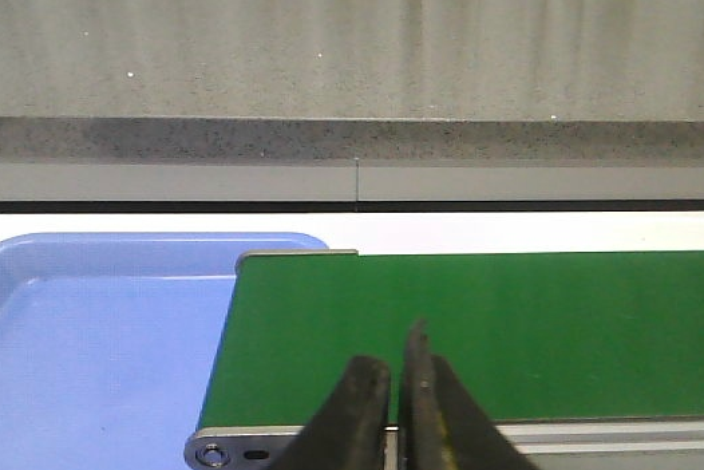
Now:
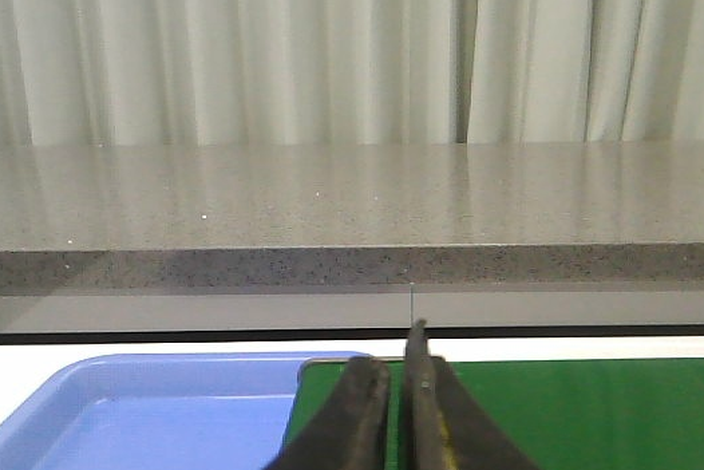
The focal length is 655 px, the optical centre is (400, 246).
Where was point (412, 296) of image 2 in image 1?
[357, 170]
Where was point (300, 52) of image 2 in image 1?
out of view
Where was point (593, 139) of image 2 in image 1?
out of view
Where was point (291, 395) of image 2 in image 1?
[230, 277]
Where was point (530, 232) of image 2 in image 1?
[480, 104]
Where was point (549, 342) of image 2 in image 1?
[492, 217]
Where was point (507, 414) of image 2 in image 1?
[444, 313]
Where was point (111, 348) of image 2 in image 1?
[40, 220]
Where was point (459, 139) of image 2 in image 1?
out of view
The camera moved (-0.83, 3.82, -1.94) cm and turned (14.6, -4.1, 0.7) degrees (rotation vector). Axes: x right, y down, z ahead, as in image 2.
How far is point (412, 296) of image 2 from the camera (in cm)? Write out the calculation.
Same point in image 1: (357, 170)
Lens distortion: small
With the camera's turn undone = (357, 170) rotated by (-14.6, 4.1, -0.7) degrees = (404, 338)
Disparity in y = 338 - 296 = 42 px
Pixels from centre = 338 - 246 = 92 px
Depth = (focal length * move down - pixels from centre * move ahead) / disparity = (655 * 3.82 - 92 * (-1.94)) / 42 = (2502.1 - (-178.48)) / 42 = 2680.58 / 42 = 63.8 cm
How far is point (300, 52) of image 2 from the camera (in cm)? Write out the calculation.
Same point in image 1: out of view, so can't triangulate
Depth: about 112.2 cm
